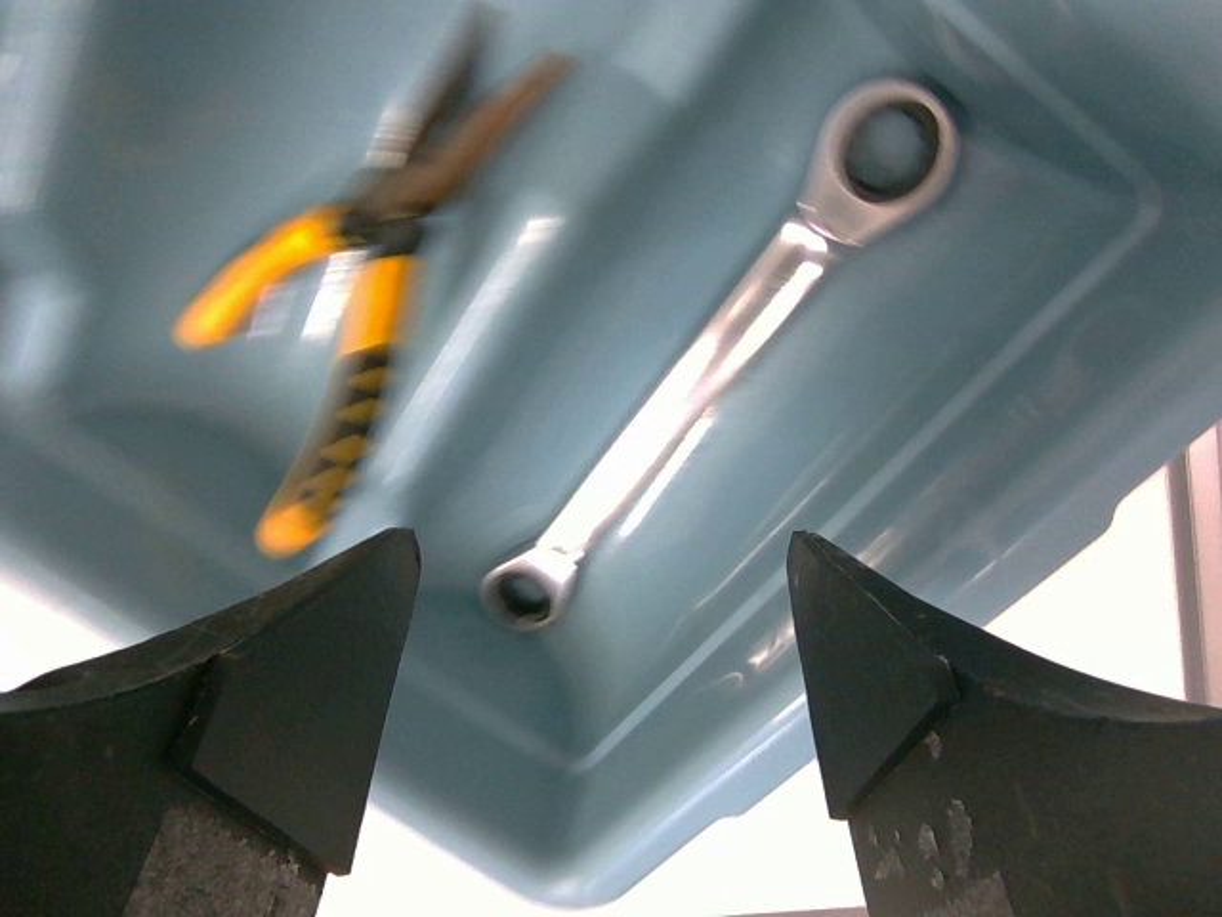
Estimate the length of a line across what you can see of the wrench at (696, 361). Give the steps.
True span ≈ 22.5 cm
Edge pixels: (481, 599), (935, 97)
Span in pixels = √((935 − 481)² + (599 − 97)²) = 677 px
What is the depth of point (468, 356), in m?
0.190
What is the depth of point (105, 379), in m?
0.248
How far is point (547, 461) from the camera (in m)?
0.262
